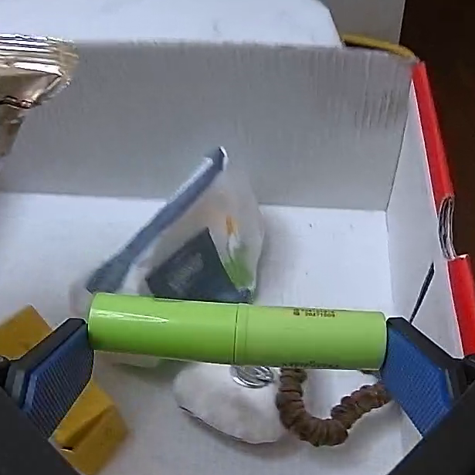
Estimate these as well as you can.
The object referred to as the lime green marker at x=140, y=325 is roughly 6.8 centimeters long.
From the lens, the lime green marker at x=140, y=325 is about 12.7 centimeters away.
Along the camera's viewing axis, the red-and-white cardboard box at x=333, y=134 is 30.3 centimeters out.
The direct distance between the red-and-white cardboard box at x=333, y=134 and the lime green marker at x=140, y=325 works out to 20.0 centimeters.
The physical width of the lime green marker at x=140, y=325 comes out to 1.4 centimeters.
